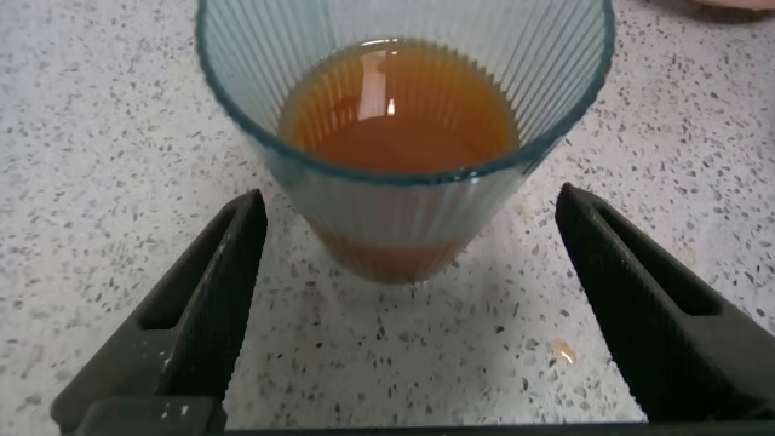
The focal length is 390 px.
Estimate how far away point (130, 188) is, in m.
0.185
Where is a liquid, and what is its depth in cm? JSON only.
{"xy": [396, 110], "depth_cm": 13.4}
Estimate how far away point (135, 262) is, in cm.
17.1
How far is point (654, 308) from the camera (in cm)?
7.9
